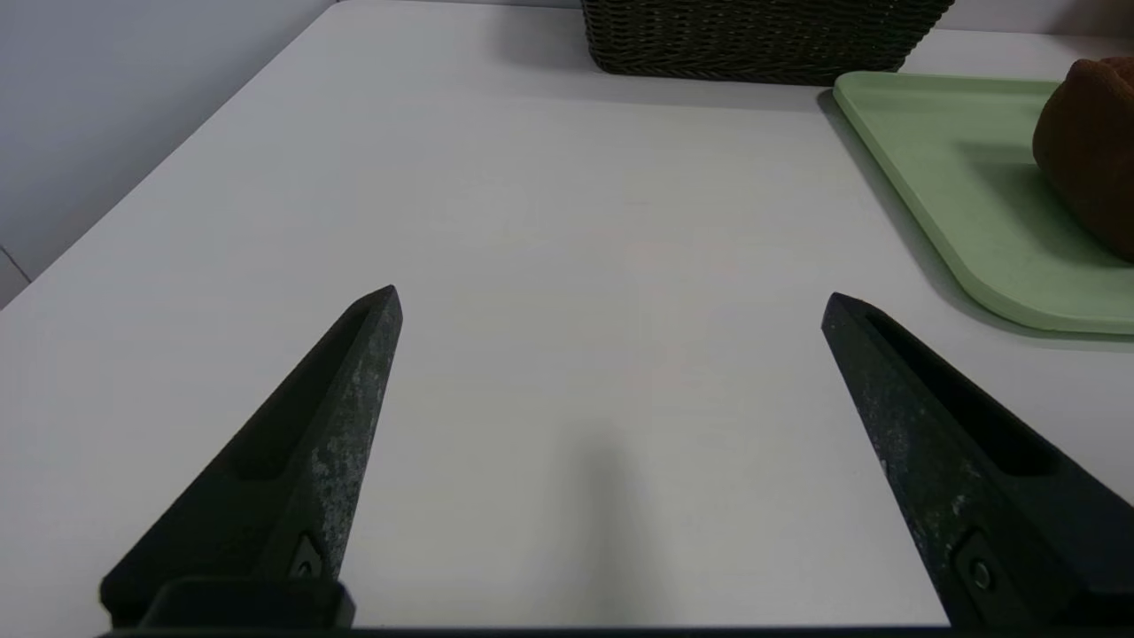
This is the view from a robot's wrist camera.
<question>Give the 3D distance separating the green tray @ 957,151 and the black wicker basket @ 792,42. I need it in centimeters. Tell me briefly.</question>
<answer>Straight-line distance, the green tray @ 957,151 to the black wicker basket @ 792,42: 13.5 cm.</answer>
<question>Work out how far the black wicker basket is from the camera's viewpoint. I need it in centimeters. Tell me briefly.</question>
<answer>The black wicker basket appears at a camera distance of 40.8 cm.</answer>
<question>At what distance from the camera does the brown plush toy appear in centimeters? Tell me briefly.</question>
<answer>From the lens, the brown plush toy is about 29.9 cm away.</answer>
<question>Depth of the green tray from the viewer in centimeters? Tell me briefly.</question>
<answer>In this image, the depth of the green tray is roughly 36.3 cm.</answer>
